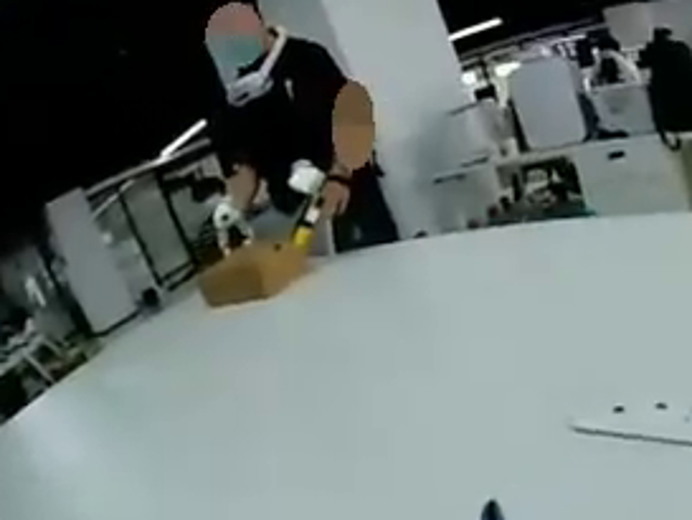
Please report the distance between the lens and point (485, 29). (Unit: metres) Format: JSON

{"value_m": 5.70}

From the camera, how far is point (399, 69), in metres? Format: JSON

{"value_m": 2.91}

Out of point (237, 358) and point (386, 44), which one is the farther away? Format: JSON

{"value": "point (386, 44)"}

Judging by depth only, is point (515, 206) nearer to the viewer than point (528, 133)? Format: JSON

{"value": false}

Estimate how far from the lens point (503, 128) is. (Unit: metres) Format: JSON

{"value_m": 2.43}

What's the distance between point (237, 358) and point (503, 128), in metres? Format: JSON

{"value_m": 2.00}

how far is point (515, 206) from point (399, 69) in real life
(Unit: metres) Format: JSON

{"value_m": 1.01}

